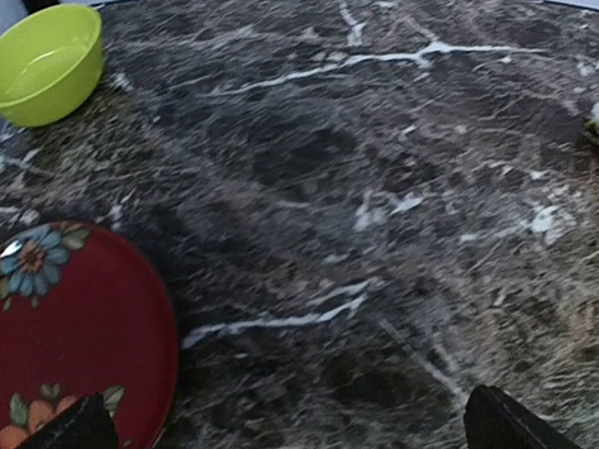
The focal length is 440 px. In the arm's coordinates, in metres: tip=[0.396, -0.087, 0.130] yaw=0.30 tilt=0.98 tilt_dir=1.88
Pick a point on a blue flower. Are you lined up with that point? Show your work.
Blue flower: at (34, 258)
Spot straight below the gripper: (296, 429)
Error right in the picture ~ -0.158 m
Error up in the picture ~ 0.090 m
Picture right, in the arm's axes = (cos(yaw), sin(yaw)) = (cos(0.30), sin(0.30)) = (0.955, 0.296)
Picture up, in the arm's axes = (-sin(yaw), cos(yaw)) = (-0.296, 0.955)
Move = error right * picture right + error up * picture up = -0.158 * (0.955, 0.296) + 0.090 * (-0.296, 0.955) = (-0.178, 0.039) m
Goal = tip + move = (0.396, -0.087) + (-0.178, 0.039) = (0.218, -0.048) m
Length of the move = sqrt((-0.178)**2 + 0.039**2) = 0.182 m
Lined up (within 0.02 m)? 0.182 >= 0.02, so no
